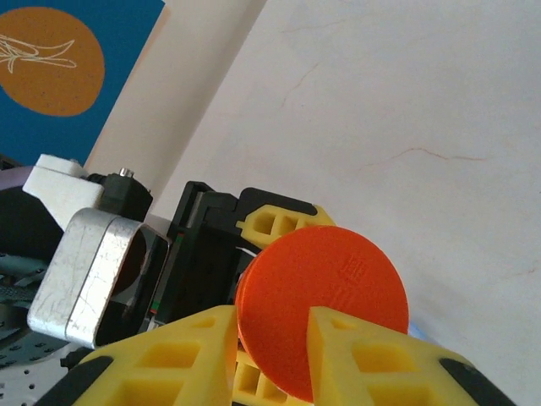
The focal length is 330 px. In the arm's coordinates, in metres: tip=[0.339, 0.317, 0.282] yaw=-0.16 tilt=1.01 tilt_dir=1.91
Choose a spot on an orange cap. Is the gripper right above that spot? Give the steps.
Orange cap: pixel (325, 266)
Where the gripper would land: (273, 321)
Gap right in the image ≈ 0.015 m
Gap up in the image ≈ 0.016 m
Image right, in the arm's axes = (cos(yaw), sin(yaw)) = (cos(-0.16), sin(-0.16)) = (0.987, -0.159)
Image up, in the arm's axes = (-sin(yaw), cos(yaw)) = (0.159, 0.987)
Move = gap right · image right + gap up · image up = 0.015 · (0.987, -0.159) + 0.016 · (0.159, 0.987) = (0.017, 0.013) m
Target = tip + move = (0.339, 0.317) + (0.017, 0.013) = (0.356, 0.330) m
Length of the move = √(0.017² + 0.013²) = 0.021 m
Lined up (within 0.02 m)? 0.021 ≥ 0.02, so no
